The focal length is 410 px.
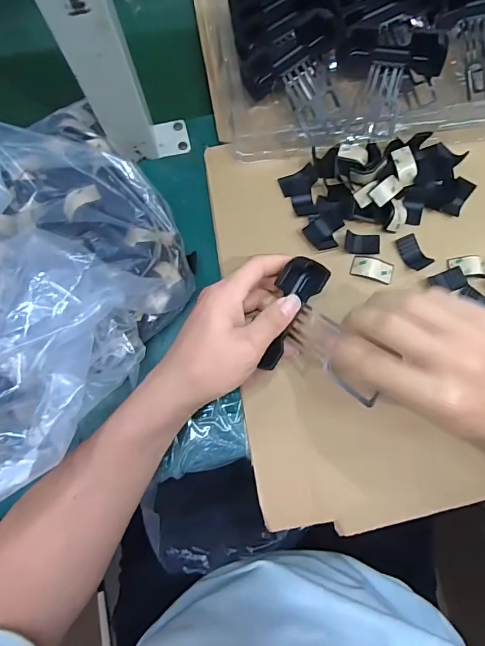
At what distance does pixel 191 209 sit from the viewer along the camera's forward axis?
1.308 feet

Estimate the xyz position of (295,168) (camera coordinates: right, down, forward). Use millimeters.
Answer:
(54, -156, 396)

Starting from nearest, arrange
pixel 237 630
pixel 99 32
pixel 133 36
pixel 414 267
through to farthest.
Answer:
pixel 99 32 → pixel 237 630 → pixel 414 267 → pixel 133 36

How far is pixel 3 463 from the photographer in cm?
24.4

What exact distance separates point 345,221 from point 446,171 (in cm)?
11.2

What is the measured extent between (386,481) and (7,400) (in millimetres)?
302

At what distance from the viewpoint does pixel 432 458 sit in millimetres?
363

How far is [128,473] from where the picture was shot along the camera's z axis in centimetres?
32.1

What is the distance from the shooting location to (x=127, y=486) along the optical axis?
0.326 m

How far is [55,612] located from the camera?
316 millimetres

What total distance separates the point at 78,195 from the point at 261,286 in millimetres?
177

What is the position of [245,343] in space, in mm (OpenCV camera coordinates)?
(3, 14, 311)

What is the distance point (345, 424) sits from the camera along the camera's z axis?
37.0 centimetres

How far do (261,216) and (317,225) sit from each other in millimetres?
55

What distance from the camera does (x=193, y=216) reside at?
15.66 inches

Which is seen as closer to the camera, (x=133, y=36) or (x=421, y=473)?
(x=421, y=473)

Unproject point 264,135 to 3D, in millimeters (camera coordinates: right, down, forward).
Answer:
(22, -190, 394)

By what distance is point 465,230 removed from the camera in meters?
0.387

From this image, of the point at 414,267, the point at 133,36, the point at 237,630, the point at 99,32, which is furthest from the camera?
the point at 133,36

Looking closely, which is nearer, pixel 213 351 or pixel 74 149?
pixel 213 351

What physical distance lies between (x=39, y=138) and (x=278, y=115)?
0.234m

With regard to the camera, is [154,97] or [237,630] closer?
[237,630]

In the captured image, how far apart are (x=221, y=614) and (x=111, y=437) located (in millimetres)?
182
